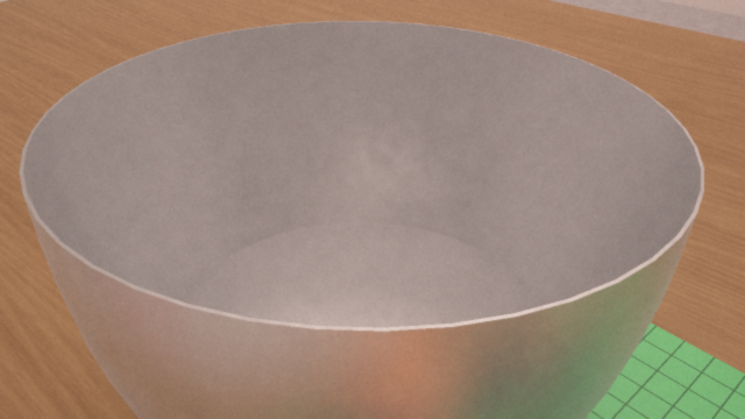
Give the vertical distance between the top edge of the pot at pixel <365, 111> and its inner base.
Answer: 0.112 m
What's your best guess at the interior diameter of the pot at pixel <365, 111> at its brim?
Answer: 0.230 m
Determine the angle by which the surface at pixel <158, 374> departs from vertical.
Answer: 3 deg
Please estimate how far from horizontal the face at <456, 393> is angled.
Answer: 87 deg
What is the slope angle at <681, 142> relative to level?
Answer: 89 deg
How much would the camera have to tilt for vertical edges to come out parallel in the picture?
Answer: 33 deg
